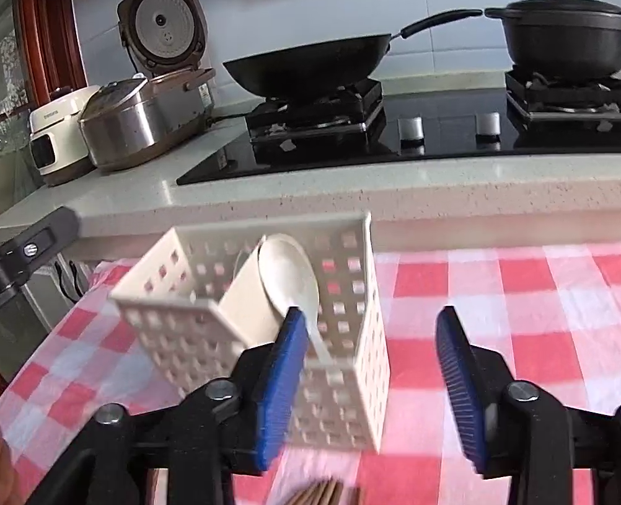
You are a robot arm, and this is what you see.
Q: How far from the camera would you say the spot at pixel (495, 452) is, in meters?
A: 0.066 meters
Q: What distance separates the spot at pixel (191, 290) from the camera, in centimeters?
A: 28.0 centimeters
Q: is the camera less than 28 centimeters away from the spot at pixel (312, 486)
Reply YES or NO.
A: YES
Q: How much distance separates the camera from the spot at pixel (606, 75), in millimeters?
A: 408 millimeters
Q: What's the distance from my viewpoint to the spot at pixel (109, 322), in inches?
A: 17.7 inches
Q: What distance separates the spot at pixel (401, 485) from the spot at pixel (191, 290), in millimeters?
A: 202 millimeters
